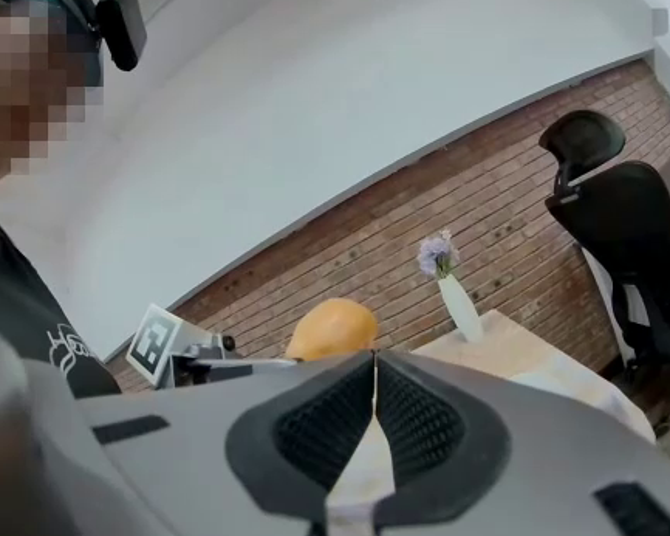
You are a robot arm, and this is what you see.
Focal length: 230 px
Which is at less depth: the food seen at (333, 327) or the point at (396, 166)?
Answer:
food seen at (333, 327)
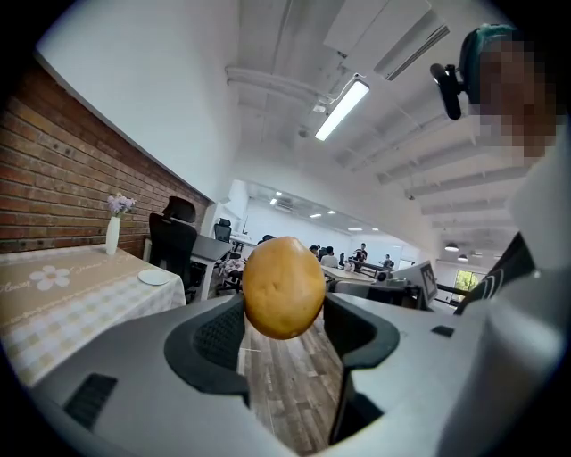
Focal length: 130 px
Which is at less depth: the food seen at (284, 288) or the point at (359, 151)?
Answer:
food seen at (284, 288)
